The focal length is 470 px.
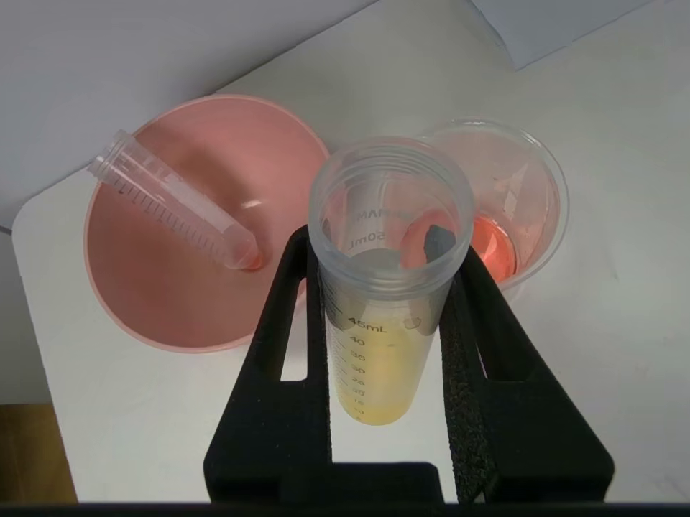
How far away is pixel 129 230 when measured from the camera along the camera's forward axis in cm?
28.5

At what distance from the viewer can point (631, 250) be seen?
0.925 ft

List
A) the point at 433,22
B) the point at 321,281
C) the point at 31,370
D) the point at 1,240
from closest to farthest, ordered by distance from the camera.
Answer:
the point at 321,281
the point at 433,22
the point at 1,240
the point at 31,370

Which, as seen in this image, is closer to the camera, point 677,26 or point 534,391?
point 534,391

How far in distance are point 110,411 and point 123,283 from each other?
105mm

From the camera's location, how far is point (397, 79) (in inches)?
13.39

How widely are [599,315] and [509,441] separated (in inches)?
9.61

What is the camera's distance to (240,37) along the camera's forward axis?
33.2cm

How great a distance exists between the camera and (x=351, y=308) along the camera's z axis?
0.345ft

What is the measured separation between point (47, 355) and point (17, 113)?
0.554 ft

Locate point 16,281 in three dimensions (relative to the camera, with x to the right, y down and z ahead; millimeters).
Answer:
(-333, 23, 461)

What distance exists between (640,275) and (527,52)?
16.9cm

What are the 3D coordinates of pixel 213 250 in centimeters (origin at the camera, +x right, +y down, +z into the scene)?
(-8.3, -0.5, 29.0)

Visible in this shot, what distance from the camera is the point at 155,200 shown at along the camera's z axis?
265 mm

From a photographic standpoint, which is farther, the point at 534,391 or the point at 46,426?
the point at 46,426

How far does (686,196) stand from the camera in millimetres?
284

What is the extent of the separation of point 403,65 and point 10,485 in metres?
1.368

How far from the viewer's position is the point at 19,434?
1.156m

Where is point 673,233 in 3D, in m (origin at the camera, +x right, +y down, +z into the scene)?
(0.198, -0.015, 0.280)

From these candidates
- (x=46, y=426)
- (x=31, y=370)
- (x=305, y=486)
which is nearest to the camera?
(x=305, y=486)

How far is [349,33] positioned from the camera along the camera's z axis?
1.173 feet

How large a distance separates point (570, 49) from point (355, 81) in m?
0.151

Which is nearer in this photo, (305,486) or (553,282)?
(305,486)
